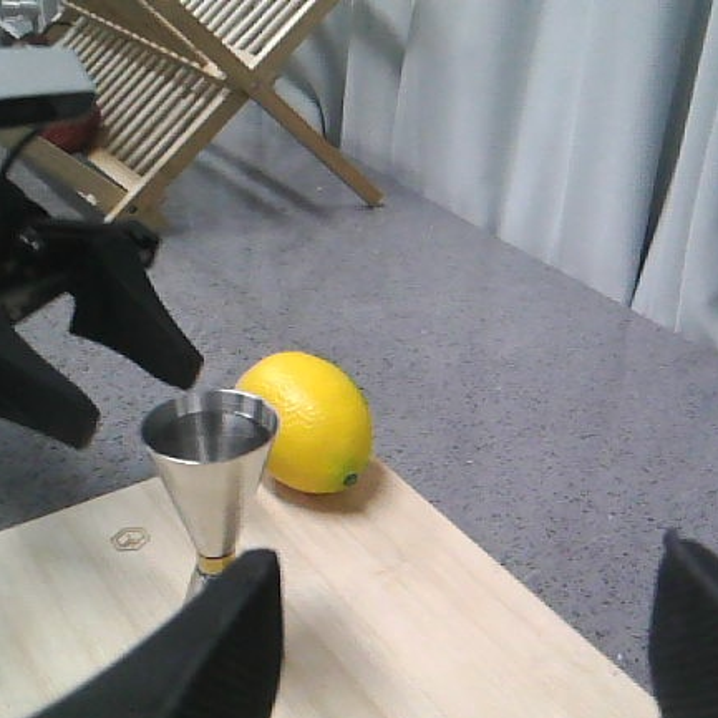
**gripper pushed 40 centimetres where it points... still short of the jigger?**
nope

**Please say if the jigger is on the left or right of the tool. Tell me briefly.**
Hmm, left.

